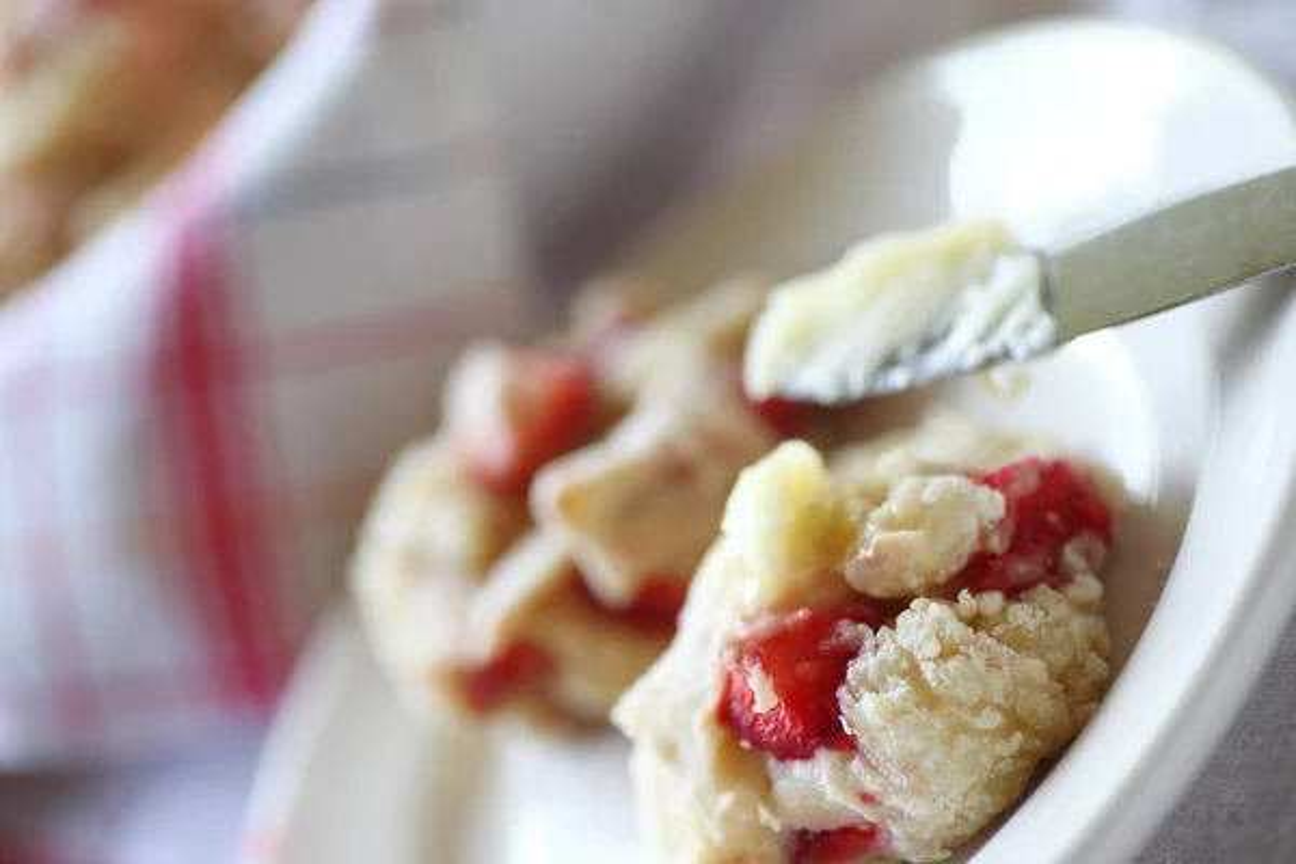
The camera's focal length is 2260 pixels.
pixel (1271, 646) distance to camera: 20.7 centimeters
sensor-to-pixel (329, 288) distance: 37.9 centimeters
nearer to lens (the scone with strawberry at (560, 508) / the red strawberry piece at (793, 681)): the red strawberry piece
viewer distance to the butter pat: 25.6 centimeters
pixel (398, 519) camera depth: 33.5 centimeters
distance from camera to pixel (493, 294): 38.4 centimeters
